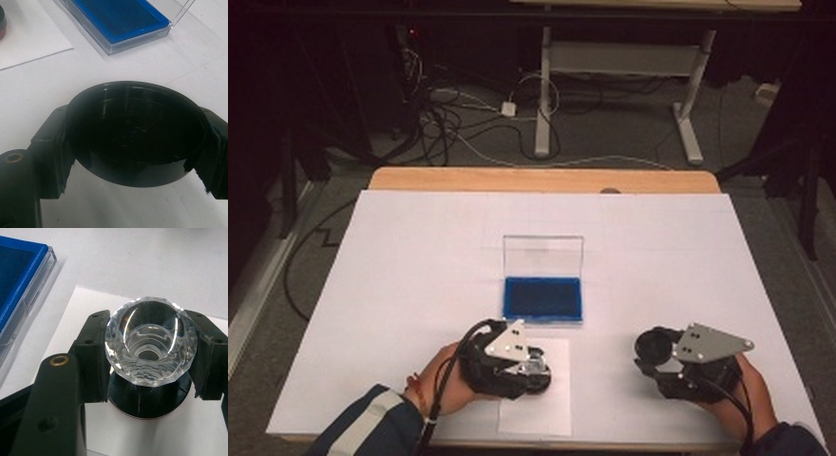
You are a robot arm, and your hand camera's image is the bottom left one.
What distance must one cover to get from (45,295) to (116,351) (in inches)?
3.92

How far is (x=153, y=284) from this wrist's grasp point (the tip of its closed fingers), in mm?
70

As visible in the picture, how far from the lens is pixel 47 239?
0.623ft

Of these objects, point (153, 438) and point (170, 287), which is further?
point (170, 287)

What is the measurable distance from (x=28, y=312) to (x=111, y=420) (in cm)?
9.8

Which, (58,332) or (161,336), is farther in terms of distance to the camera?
(58,332)

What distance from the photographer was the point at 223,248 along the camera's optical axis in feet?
0.559

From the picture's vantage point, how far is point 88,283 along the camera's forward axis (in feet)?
0.547

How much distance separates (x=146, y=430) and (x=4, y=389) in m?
0.093

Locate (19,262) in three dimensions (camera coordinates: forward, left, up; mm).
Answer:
(161, 70, 59)

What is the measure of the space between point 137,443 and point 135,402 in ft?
0.100

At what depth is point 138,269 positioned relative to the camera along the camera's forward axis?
169 millimetres

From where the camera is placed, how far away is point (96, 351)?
0.082 metres

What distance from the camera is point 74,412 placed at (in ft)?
0.187

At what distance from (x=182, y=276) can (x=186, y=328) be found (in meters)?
0.087

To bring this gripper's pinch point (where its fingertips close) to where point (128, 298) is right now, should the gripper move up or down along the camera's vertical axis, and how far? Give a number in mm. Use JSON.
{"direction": "up", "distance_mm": 29}

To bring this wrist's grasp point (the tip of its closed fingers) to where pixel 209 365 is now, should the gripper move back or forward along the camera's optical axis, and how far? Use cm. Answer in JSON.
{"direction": "back", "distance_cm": 2.8}

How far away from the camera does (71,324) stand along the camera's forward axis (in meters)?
0.153

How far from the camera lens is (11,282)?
154 millimetres

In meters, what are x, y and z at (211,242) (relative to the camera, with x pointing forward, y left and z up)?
(0.174, -0.086, 0.088)

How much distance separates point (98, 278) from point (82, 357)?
10.2 centimetres

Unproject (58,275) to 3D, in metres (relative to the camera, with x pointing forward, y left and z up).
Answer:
(0.172, 0.045, 0.054)

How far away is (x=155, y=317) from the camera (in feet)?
0.320

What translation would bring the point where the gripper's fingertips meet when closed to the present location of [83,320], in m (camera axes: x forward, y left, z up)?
(0.047, 0.038, 0.011)

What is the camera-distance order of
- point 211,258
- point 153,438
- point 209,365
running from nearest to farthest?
point 209,365 < point 153,438 < point 211,258

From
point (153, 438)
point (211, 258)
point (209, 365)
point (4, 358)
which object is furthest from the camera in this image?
point (211, 258)

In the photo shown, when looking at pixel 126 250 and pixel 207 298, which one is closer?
pixel 207 298
